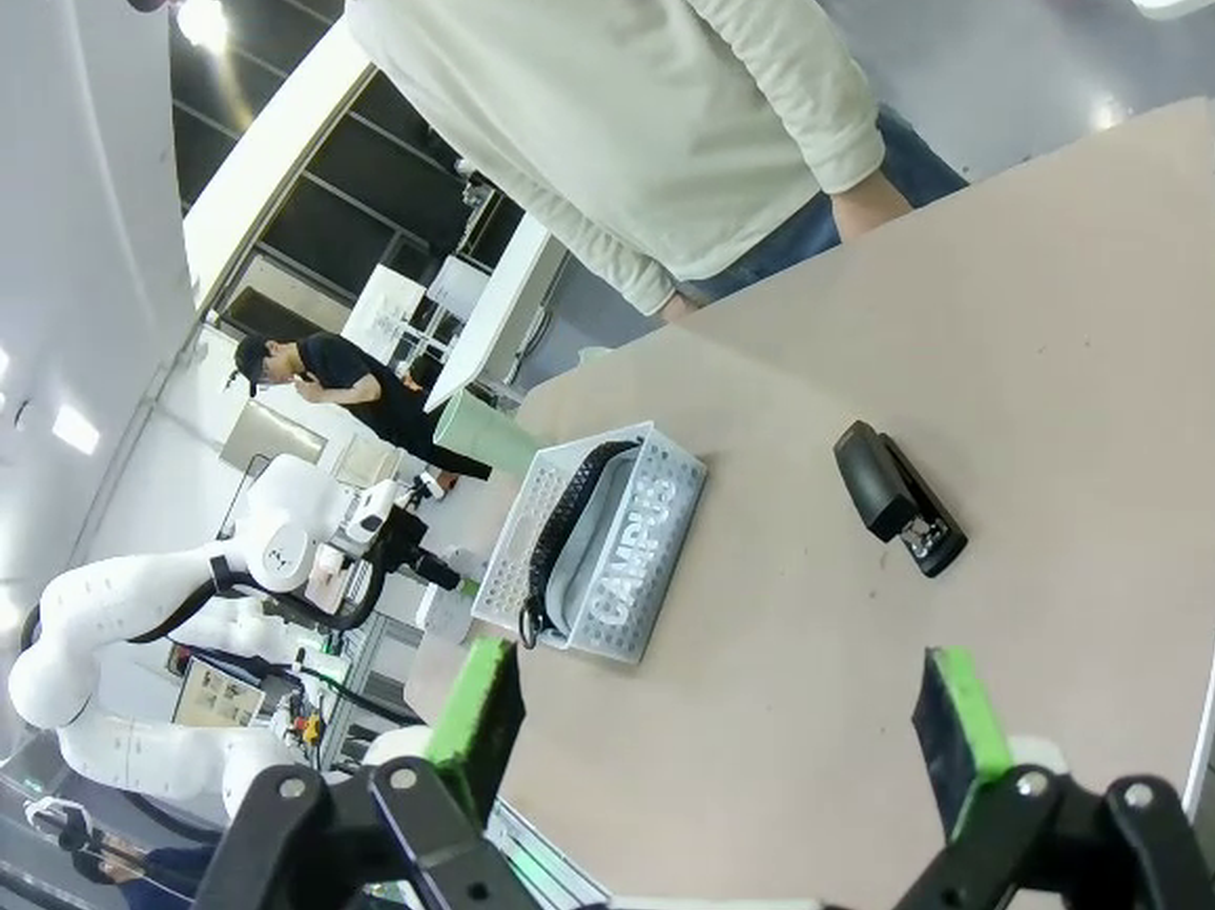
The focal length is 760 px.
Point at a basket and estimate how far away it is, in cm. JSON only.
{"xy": [598, 536], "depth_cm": 68.4}
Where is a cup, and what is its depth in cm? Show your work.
Pixel: (488, 433)
Edge pixels: (472, 457), (499, 410)
Span in the image = √((499 - 472)² + (457 - 410)²) = 54 px
True span ≈ 7.8 cm
Distance from the camera = focal length × true span / span in the image = 760 × 7.8 / 54 = 109.8 cm
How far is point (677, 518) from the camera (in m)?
0.683
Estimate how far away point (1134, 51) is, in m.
1.515
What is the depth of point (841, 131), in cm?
58.8
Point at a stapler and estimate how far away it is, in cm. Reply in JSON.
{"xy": [900, 501], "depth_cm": 40.7}
